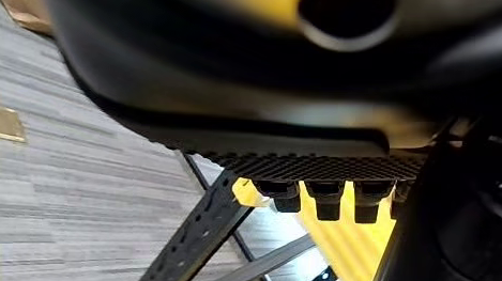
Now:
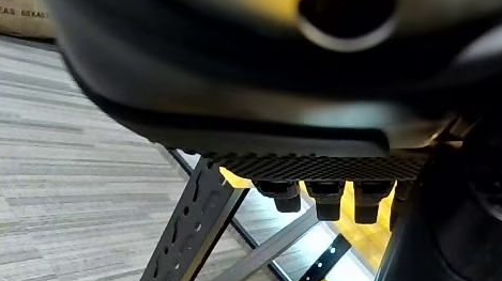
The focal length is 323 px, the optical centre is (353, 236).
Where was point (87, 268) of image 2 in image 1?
[93, 259]
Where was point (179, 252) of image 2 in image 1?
[185, 252]
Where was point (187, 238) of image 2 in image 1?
[195, 241]
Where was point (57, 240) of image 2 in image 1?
[71, 229]
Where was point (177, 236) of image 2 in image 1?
[185, 238]
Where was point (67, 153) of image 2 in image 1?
[96, 152]
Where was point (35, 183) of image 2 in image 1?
[62, 174]
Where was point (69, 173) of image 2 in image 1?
[94, 170]
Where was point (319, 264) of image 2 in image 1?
out of view
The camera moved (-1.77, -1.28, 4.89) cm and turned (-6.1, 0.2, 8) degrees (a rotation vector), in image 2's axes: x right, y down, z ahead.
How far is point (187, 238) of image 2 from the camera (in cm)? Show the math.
Same point in image 1: (195, 241)
Lens distortion: small
Without the rotation = (195, 241) rotated by (6.1, -0.2, -8) degrees = (193, 229)
Parallax in y = 229 - 238 = -9 px, too small to triangulate
Depth ≈ 34.3 cm
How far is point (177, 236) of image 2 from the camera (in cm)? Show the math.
Same point in image 1: (185, 238)
Lens distortion: small
Without the rotation = (185, 238) rotated by (6.1, -0.2, -8) degrees = (183, 227)
Parallax in y = 227 - 236 = -9 px, too small to triangulate
Depth ≈ 34.9 cm
